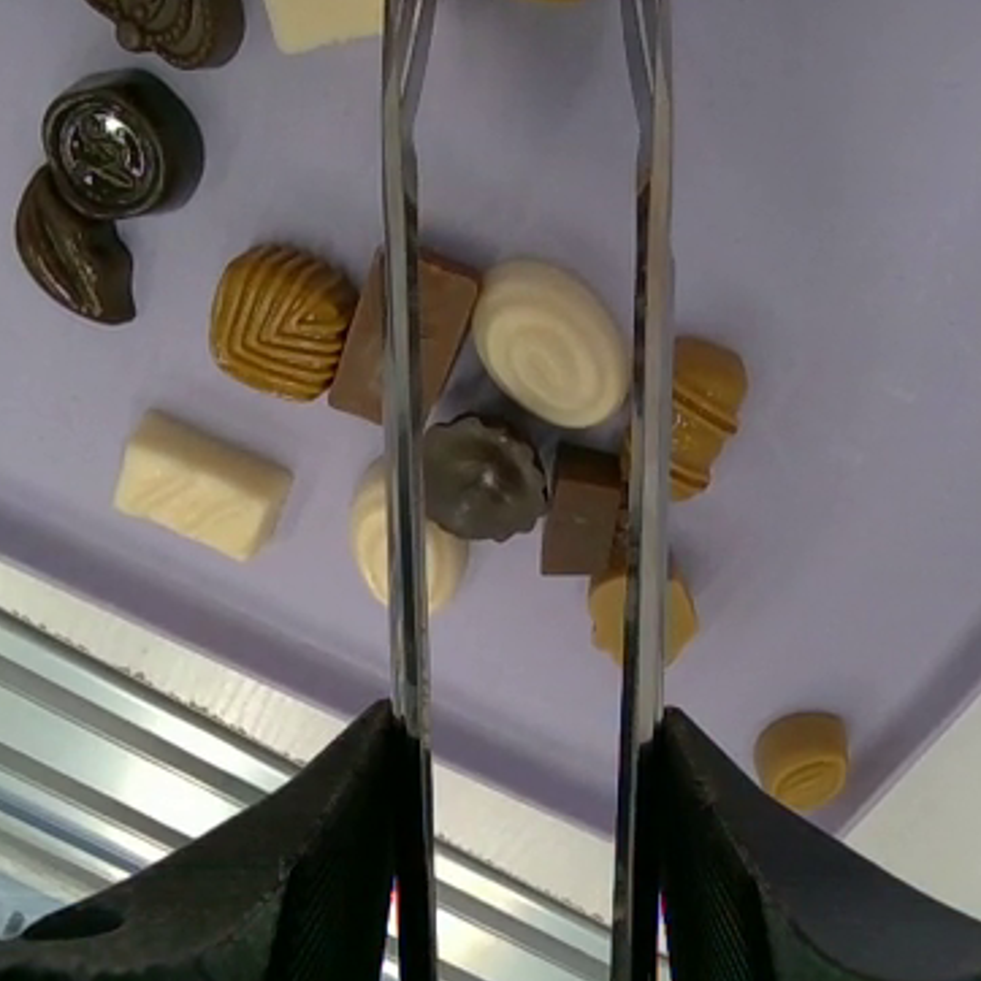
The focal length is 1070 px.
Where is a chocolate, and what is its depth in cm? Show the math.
Location: (123, 139)
Edges: (50, 161), (195, 127)
Apparent size = sqrt((195 - 50)^2 + (161 - 127)^2) = 149 px
Physical size ≈ 2.8 cm
Depth = focal length * physical size / apparent size = 1070 * 2.8 / 149 = 20.1 cm
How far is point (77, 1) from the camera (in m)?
0.199
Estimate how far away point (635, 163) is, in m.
0.205
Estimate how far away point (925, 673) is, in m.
0.258
